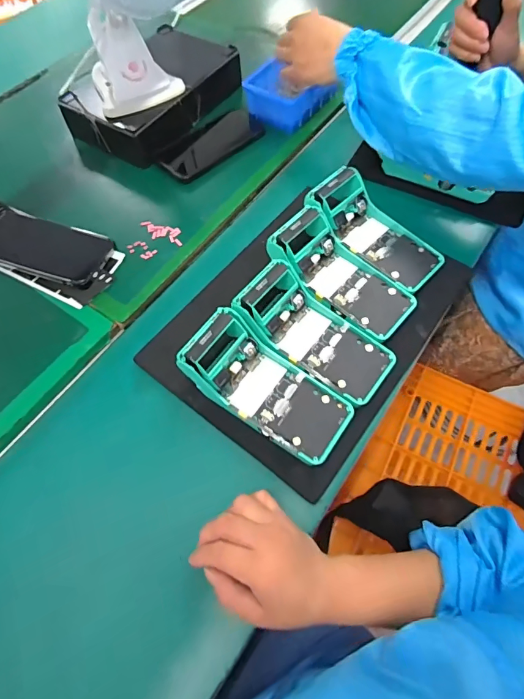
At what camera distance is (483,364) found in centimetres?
74.2

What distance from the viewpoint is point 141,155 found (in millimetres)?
580

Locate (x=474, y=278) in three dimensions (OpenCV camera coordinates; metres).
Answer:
(0.360, -0.120, 0.701)

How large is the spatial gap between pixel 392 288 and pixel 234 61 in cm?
47.1

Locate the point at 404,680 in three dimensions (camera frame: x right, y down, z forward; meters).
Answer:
(0.081, 0.188, 0.235)

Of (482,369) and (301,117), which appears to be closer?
(301,117)

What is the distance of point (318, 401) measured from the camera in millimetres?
422

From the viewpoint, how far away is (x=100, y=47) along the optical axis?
56.1 centimetres

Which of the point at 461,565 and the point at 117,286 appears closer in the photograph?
the point at 461,565

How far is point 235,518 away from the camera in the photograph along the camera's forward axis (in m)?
0.345

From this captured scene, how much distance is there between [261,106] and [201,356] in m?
0.436

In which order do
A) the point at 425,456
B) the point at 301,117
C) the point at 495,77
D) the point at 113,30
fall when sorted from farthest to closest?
the point at 425,456
the point at 301,117
the point at 113,30
the point at 495,77

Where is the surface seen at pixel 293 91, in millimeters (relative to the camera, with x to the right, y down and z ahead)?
(51, -420, 675)

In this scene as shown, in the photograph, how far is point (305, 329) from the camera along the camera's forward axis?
46.8 cm

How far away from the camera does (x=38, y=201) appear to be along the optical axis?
0.579m

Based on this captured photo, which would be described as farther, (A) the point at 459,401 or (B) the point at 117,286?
(A) the point at 459,401

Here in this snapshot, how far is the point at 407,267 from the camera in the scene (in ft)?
1.652

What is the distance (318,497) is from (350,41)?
1.744ft

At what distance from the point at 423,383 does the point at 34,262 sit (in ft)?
2.118

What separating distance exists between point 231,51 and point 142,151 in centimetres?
24.0

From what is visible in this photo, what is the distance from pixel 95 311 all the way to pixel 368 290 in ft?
1.059

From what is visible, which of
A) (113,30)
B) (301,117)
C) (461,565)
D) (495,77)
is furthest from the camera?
(301,117)

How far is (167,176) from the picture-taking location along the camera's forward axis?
59.4cm
